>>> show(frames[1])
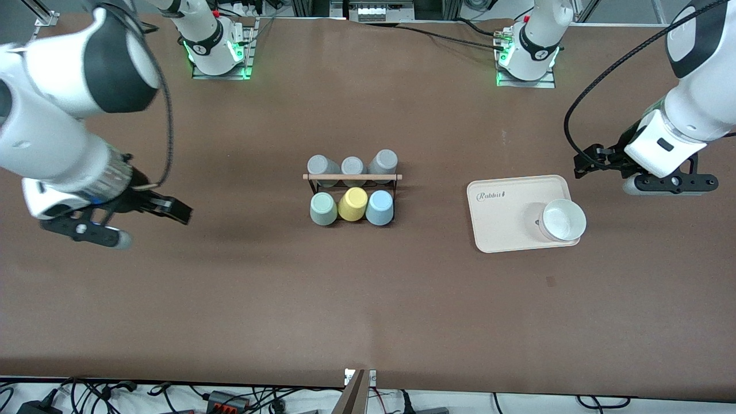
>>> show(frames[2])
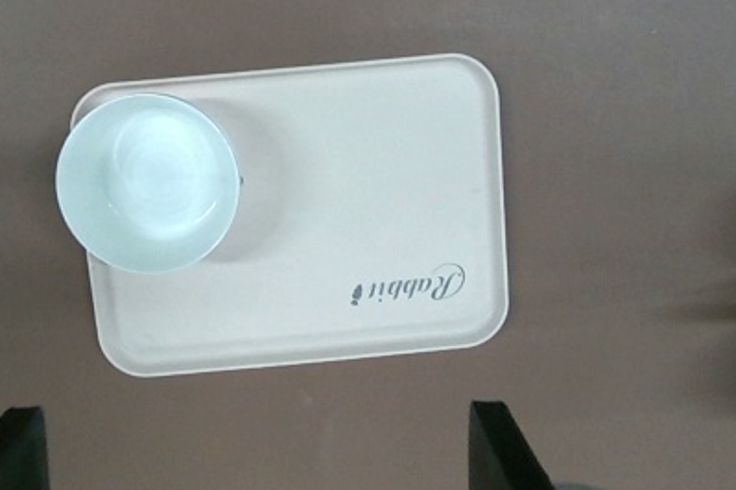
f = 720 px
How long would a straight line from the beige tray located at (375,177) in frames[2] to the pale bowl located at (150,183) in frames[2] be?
Around 16.1 cm.
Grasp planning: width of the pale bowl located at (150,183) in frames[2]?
I'd put it at 11.9 cm.
